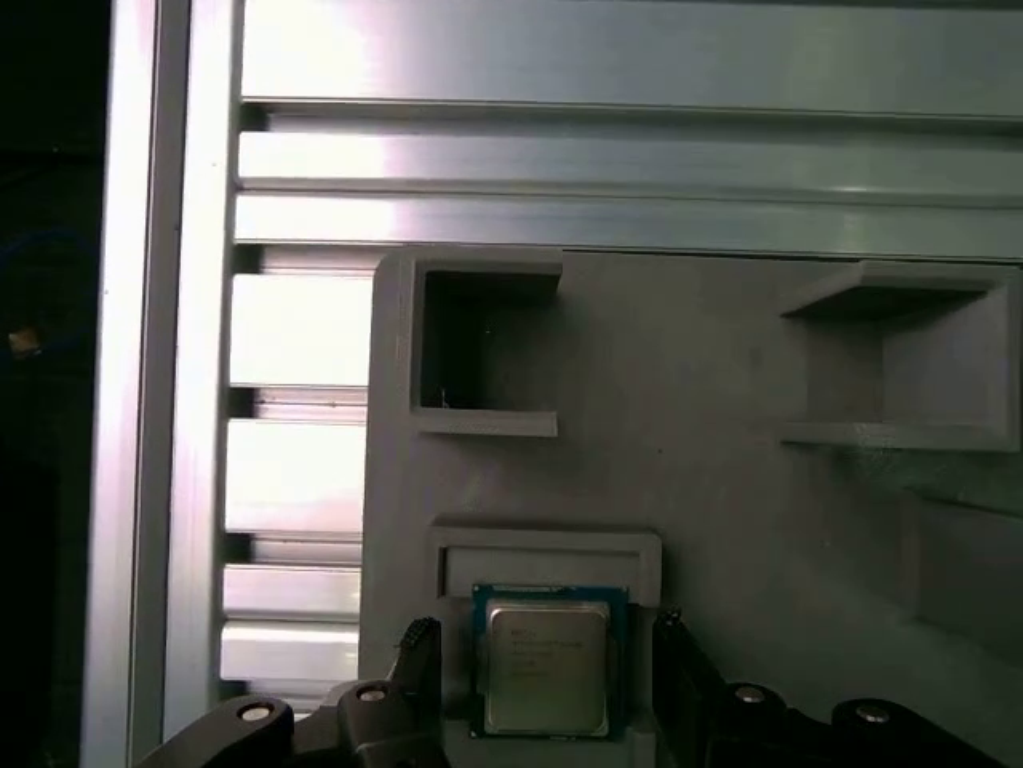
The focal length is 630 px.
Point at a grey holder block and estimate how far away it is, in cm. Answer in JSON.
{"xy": [911, 343], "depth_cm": 15.1}
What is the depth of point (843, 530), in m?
0.17
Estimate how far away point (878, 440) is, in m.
0.13
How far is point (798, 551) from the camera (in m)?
0.17
